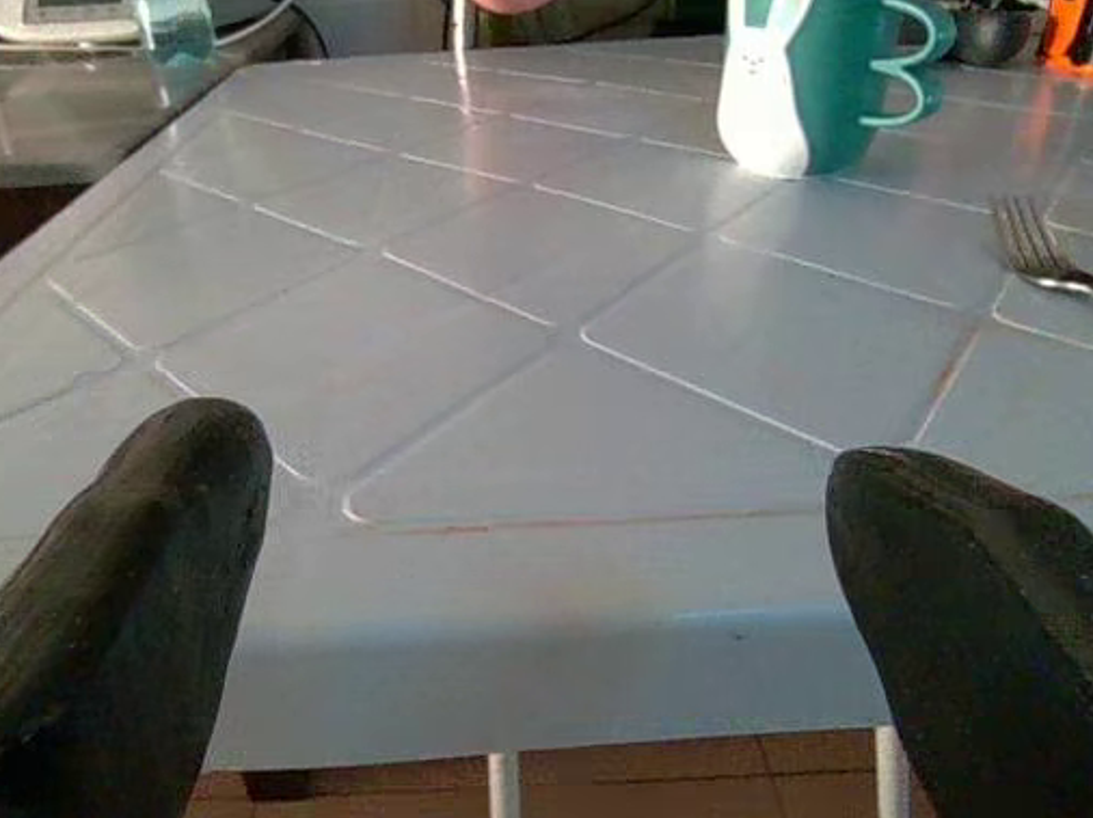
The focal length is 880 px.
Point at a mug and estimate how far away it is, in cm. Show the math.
Location: (813, 59)
Edge pixels: (726, 58), (931, 76)
Size in pixels = sqrt((931 - 726)^2 + (76 - 58)^2) = 206 px
Real size: about 9.1 cm
Distance = focal length * real size / size in pixels = 880 * 9.1 / 206 = 38.9 cm
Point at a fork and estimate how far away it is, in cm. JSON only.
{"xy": [1037, 255], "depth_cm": 33.5}
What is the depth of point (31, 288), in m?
0.356
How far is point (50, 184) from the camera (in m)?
0.558
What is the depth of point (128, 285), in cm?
35.3
